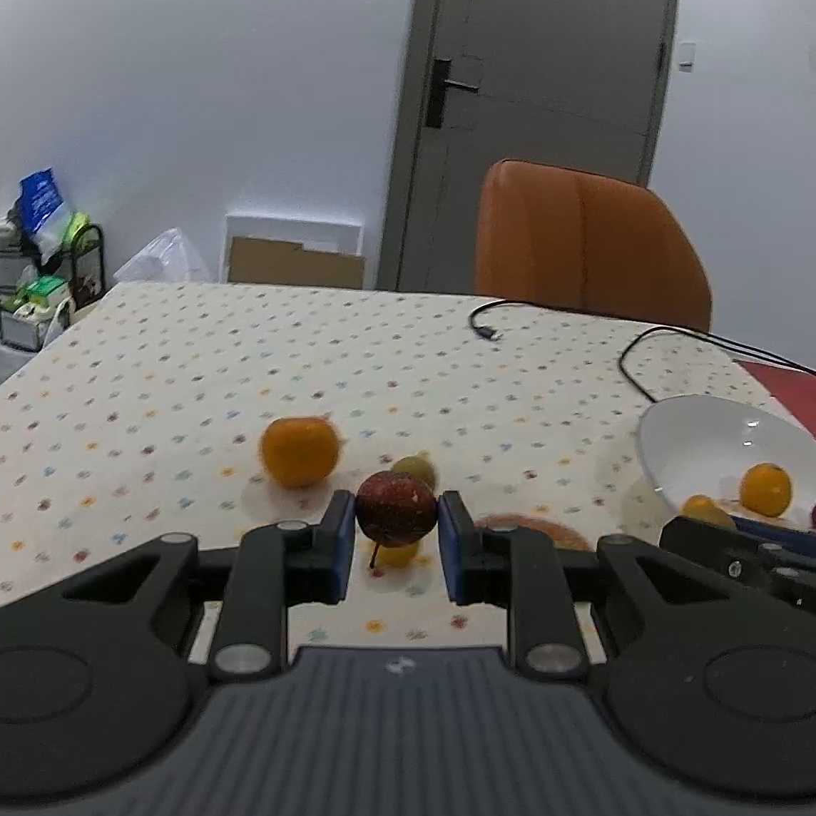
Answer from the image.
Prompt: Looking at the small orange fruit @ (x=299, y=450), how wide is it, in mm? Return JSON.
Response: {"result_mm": 42}

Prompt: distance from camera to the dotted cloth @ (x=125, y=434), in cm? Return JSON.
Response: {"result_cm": 29.8}

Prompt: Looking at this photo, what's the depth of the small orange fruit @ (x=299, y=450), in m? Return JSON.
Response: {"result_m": 0.268}

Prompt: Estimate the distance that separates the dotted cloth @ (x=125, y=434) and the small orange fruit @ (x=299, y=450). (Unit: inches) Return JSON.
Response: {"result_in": 4.8}

